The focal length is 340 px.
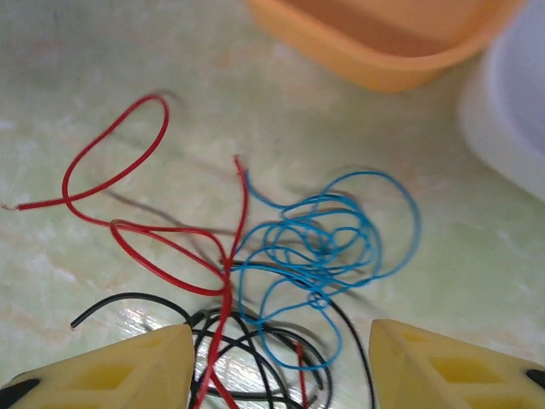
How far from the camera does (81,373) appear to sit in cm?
6.8

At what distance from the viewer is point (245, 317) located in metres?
0.223

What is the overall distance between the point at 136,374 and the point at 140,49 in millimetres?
237

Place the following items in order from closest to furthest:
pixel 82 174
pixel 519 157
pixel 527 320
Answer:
pixel 519 157
pixel 527 320
pixel 82 174

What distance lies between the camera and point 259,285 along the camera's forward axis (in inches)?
8.95

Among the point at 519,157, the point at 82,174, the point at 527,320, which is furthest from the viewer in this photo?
the point at 82,174

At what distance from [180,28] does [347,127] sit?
0.136 meters

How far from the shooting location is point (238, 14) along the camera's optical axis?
234 millimetres

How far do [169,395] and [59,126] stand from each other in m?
0.240

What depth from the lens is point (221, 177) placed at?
0.232m

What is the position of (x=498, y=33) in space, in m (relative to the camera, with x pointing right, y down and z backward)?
(0.099, -0.075, -0.148)

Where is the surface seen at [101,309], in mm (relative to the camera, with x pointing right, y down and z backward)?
(-120, 74, -240)

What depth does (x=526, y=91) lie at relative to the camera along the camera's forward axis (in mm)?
205

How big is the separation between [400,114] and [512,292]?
0.131 m

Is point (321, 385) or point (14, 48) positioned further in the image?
point (14, 48)

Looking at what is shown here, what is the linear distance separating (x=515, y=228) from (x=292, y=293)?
14.5 cm

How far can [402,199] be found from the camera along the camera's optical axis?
218 mm

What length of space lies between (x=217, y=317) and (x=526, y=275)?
19.5 centimetres

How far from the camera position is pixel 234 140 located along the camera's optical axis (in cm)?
23.2

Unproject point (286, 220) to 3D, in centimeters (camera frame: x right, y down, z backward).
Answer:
(0.9, 1.1, -22.5)

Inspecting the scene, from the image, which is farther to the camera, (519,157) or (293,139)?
(293,139)

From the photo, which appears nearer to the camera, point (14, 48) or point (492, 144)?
point (492, 144)

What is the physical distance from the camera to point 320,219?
22.4 centimetres
